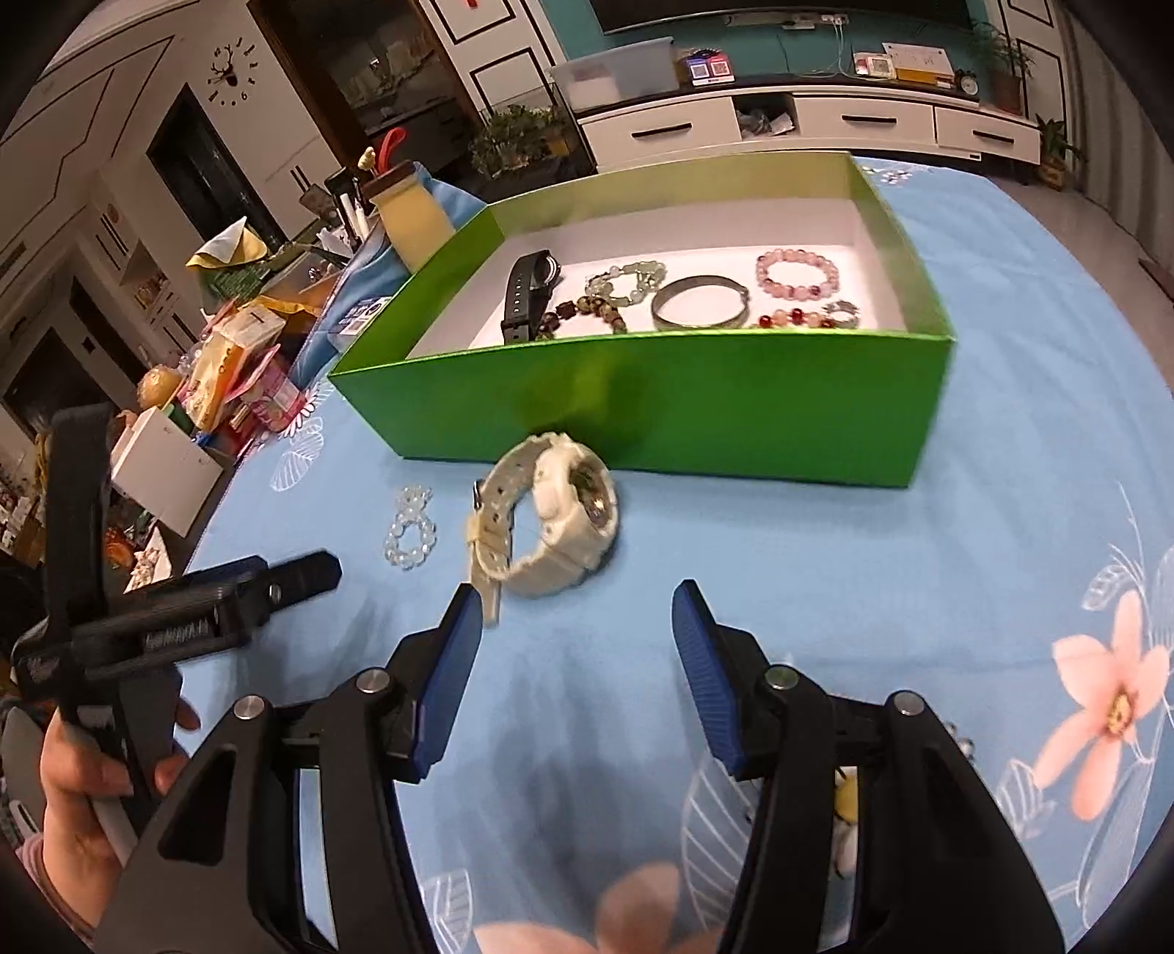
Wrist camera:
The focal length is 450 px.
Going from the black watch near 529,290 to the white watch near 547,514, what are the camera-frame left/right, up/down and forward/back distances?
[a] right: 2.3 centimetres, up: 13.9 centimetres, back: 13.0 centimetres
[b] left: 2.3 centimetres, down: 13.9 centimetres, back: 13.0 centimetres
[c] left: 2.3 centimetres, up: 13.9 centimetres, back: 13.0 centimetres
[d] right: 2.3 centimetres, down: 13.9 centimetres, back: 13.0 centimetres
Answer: [d] right: 2.3 centimetres, down: 13.9 centimetres, back: 13.0 centimetres
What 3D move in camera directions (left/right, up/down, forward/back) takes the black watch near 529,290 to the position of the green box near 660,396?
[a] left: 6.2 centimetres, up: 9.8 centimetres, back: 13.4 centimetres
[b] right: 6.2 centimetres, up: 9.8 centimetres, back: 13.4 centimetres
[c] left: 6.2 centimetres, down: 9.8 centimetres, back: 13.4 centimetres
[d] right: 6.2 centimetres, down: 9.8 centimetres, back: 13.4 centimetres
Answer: [d] right: 6.2 centimetres, down: 9.8 centimetres, back: 13.4 centimetres
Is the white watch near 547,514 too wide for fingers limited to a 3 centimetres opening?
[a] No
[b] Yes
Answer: [b] Yes
